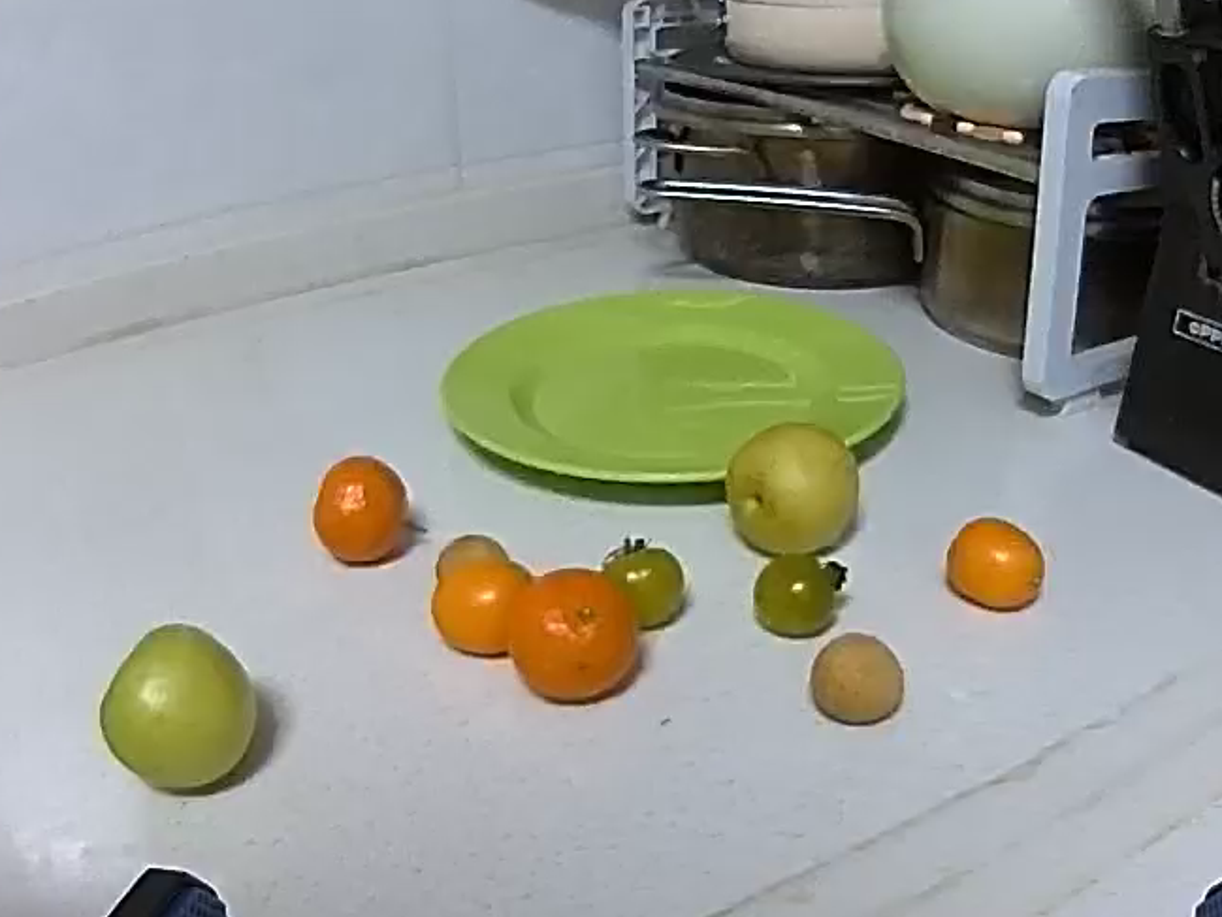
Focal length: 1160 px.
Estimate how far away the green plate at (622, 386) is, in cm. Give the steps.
Real size ≈ 22.2 cm
Edge pixels: (439, 394), (906, 394)
Size in pixels = 906 - 439 = 467 px
Distance from the camera = focal length · real size / size in pixels = 1160 · 22.2 / 467 = 55.1 cm
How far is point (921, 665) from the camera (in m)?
0.394
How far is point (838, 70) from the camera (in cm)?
65.6
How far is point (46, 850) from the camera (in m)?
0.308
